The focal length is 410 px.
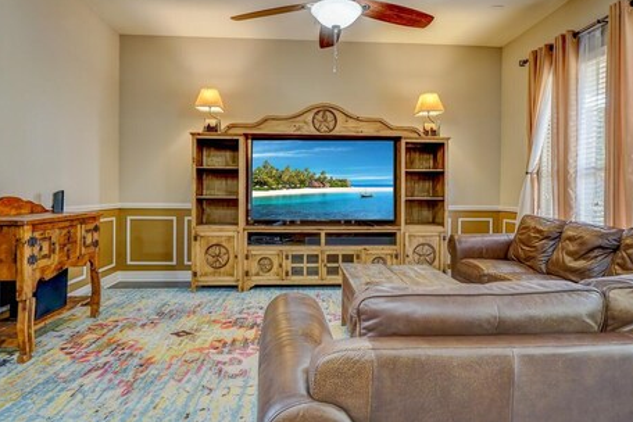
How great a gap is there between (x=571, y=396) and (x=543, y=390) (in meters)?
0.08

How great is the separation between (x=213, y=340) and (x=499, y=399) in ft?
7.98

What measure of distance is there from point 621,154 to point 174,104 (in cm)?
456

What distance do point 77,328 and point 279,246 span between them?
81.3 inches

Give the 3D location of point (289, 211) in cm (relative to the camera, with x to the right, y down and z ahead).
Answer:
(-31, 0, 476)

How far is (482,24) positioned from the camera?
4472 mm

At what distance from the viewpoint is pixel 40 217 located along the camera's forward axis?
2.79m

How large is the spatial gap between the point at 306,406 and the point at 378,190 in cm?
401

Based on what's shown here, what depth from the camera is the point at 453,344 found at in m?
1.04

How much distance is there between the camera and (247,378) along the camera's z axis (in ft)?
8.06

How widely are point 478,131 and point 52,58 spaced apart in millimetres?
4747

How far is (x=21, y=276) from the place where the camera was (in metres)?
2.59

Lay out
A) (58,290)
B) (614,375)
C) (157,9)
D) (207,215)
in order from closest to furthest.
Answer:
1. (614,375)
2. (58,290)
3. (157,9)
4. (207,215)

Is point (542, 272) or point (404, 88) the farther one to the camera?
point (404, 88)

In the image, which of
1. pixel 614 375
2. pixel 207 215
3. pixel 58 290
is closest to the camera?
pixel 614 375

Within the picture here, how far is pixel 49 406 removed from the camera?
2.16 meters

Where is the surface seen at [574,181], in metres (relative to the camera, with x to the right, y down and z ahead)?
(2.35, -0.28, 3.71)

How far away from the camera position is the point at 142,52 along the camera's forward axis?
4.94 meters

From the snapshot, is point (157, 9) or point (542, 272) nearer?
point (542, 272)

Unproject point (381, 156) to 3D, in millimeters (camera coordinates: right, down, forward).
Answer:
(761, -650, 4785)

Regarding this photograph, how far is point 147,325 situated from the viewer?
342 centimetres

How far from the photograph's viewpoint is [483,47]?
5.20m

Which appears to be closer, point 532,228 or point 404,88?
point 532,228
